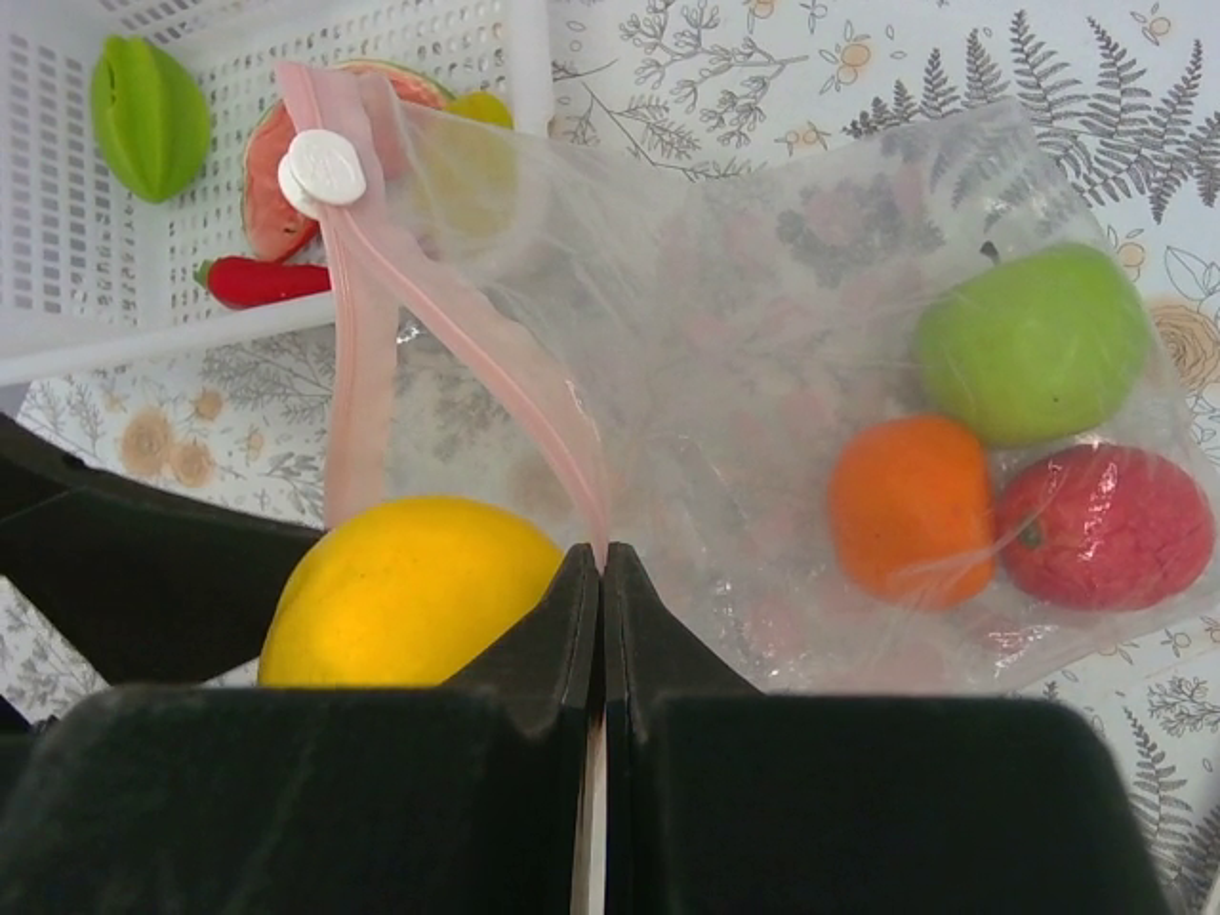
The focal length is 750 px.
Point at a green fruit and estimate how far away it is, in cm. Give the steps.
Pixel: (149, 109)
Opposite edges: (151, 44), (151, 201)
Apparent span = 201 - 44 = 157 px
Physical span: about 9.1 cm
Distance = focal length * physical span / apparent span = 750 * 9.1 / 157 = 43.5 cm
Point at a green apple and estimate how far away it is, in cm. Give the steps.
Pixel: (1032, 351)
Opposite edges: (1015, 260), (1056, 436)
Apparent span = sqrt((1056 - 1015)^2 + (436 - 260)^2) = 181 px
Physical span: about 7.3 cm
Distance = focal length * physical span / apparent span = 750 * 7.3 / 181 = 30.2 cm
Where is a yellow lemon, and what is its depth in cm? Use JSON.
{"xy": [412, 586], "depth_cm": 13.9}
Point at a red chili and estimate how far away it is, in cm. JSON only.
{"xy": [239, 281], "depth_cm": 41.7}
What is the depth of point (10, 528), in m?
0.168
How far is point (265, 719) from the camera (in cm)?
3.3
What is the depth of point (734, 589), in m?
0.361
